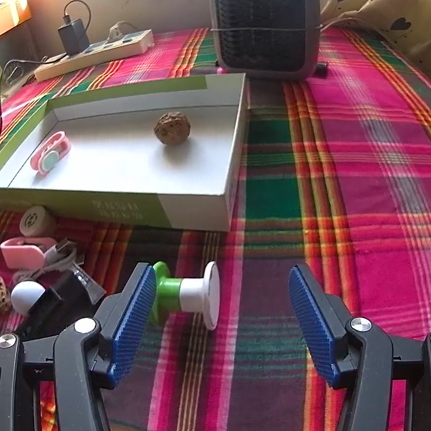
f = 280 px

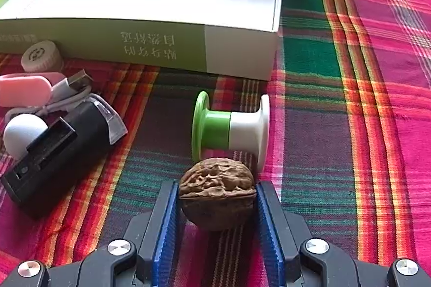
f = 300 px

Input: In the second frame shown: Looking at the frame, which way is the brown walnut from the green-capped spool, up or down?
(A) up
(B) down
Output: B
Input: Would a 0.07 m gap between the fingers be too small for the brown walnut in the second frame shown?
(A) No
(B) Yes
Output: A
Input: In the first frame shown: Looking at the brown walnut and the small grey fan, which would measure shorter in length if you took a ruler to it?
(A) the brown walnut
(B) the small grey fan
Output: A
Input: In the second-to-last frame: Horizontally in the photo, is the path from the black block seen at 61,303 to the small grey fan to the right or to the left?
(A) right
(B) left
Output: A
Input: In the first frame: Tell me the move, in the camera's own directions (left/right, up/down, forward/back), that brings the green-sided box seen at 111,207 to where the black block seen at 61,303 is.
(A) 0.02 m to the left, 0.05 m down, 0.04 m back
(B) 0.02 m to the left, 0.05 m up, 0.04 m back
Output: A
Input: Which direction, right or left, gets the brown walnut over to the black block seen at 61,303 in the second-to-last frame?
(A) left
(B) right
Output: A
